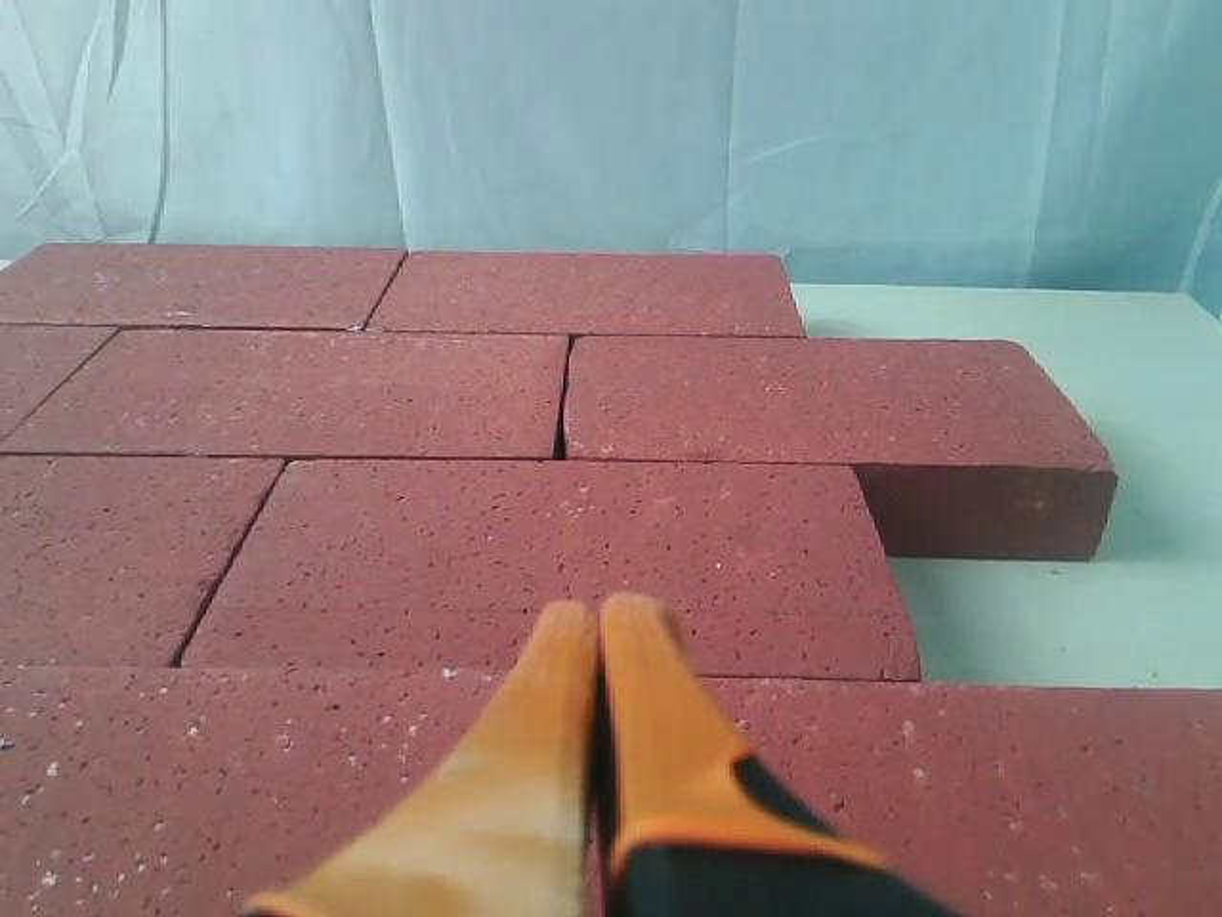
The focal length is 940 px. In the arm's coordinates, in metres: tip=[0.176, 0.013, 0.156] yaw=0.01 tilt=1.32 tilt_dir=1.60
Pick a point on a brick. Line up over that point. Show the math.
Brick: at (554, 562)
Spot straight below the gripper: below the picture
Error right in the picture ≈ -0.021 m
Error up in the picture ≈ 0.170 m
Picture right, in the arm's axes = (cos(yaw), sin(yaw)) = (cos(0.01), sin(0.01)) = (1.000, 0.010)
Picture up, in the arm's axes = (-sin(yaw), cos(yaw)) = (-0.010, 1.000)
Move = error right × picture right + error up × picture up = -0.021 × (1.000, 0.010) + 0.170 × (-0.010, 1.000) = (-0.023, 0.170) m
New position = tip + move = (0.176, 0.013) + (-0.023, 0.170) = (0.153, 0.183) m
Length of the move = √((-0.023)² + 0.170²) = 0.172 m
Lined up before the move (within 0.02 m)? 0.172 ≥ 0.02, so no
